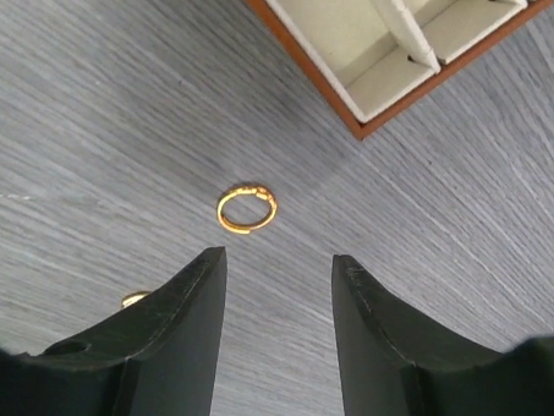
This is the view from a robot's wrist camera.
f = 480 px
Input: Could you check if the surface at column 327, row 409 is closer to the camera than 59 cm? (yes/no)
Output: Yes
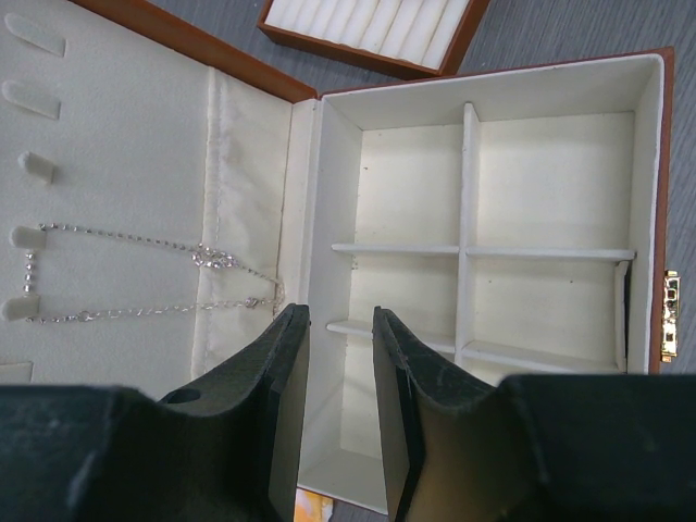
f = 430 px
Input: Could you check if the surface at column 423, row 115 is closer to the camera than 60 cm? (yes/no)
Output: Yes
